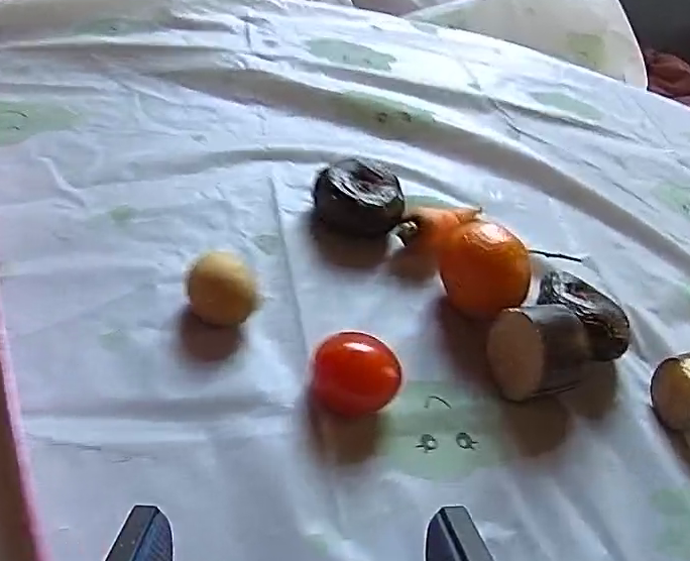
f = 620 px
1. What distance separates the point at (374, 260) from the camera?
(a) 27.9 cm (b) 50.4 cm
(a) 27.9 cm
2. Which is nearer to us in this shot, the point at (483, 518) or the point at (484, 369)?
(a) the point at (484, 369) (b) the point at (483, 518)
(b) the point at (483, 518)
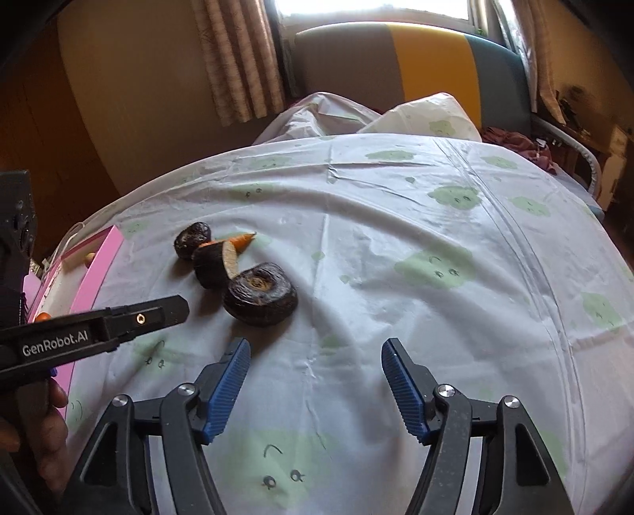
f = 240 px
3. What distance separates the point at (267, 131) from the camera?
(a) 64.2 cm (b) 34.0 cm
(a) 64.2 cm
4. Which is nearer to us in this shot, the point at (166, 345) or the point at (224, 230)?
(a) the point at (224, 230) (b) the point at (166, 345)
(b) the point at (166, 345)
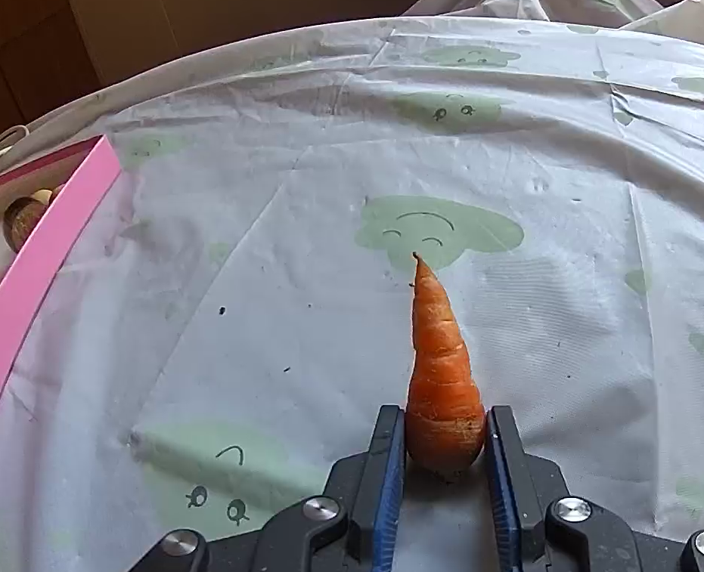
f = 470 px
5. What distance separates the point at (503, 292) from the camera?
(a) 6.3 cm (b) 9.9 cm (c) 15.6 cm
(c) 15.6 cm
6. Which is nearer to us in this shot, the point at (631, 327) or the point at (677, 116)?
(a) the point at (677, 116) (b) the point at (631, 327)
(b) the point at (631, 327)
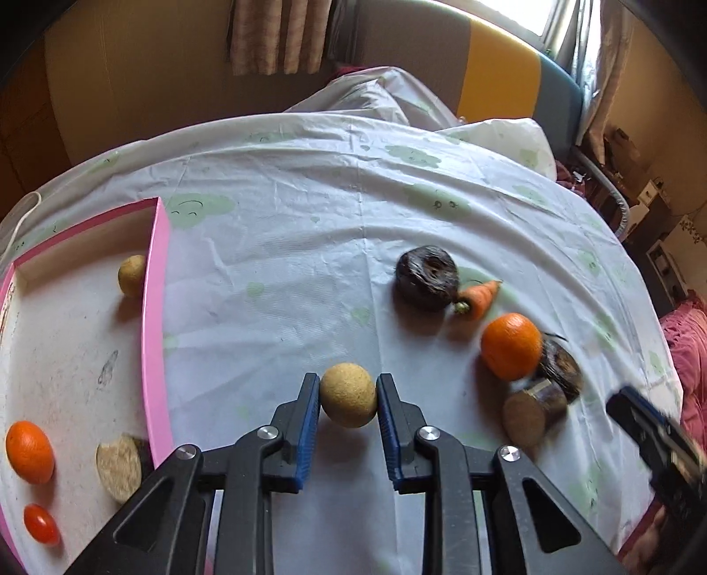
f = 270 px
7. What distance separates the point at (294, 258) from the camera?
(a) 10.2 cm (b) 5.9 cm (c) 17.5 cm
(c) 17.5 cm
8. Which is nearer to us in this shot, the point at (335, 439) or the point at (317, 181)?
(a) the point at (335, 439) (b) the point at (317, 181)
(a) the point at (335, 439)
